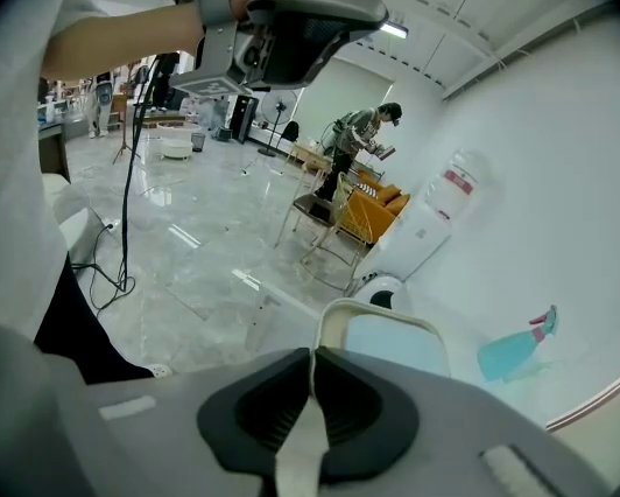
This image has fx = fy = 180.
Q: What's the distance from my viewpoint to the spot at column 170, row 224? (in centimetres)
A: around 117.4 centimetres
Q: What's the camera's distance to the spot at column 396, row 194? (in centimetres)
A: around 258.5 centimetres
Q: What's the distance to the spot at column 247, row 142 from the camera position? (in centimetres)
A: around 393.1 centimetres
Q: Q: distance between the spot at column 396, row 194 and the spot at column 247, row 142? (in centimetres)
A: around 364.5 centimetres
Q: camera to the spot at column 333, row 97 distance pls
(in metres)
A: around 3.242 metres
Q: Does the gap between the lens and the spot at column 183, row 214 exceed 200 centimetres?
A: no
